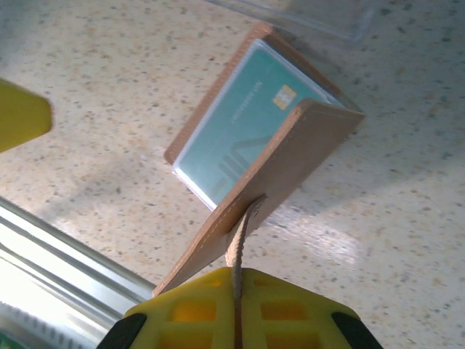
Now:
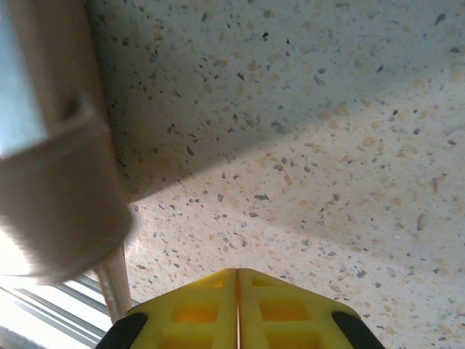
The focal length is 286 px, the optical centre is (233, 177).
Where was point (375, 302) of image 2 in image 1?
[339, 298]
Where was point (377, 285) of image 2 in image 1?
[342, 287]
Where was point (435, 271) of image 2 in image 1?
[374, 280]
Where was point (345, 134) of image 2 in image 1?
[337, 198]
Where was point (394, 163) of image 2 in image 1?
[360, 218]
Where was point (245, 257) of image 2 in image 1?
[263, 263]
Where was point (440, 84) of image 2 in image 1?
[385, 184]
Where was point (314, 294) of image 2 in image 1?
on the gripper
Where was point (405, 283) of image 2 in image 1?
[357, 287]
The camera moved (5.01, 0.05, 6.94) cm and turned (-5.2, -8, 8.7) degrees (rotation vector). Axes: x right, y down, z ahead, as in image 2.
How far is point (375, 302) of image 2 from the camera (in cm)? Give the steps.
In image 1: (339, 298)
Lens distortion: small
Without the rotation = (339, 298) rotated by (5.2, 8, -8.7) degrees = (399, 255)
Parallax in y = 255 − 302 = -47 px
Pixels from centre = 255 − 177 = 78 px
Depth = (focal length × move down − pixels from centre × move ahead) / parallax = (286 × 0.05 − 78 × 6.94) / (-47) = (14.3 − 541.32) / (-47) = -527.02 / (-47) = 11.2 cm
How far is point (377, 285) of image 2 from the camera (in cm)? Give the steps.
In image 1: (342, 287)
Lens distortion: small
Without the rotation = (342, 287) rotated by (5.2, 8, -8.7) degrees = (401, 243)
Parallax in y = 243 − 285 = -42 px
Pixels from centre = 243 − 177 = 66 px
Depth = (focal length × move down − pixels from centre × move ahead) / parallax = (286 × 0.05 − 66 × 6.94) / (-42) = (14.3 − 458.04) / (-42) = -443.74 / (-42) = 10.6 cm
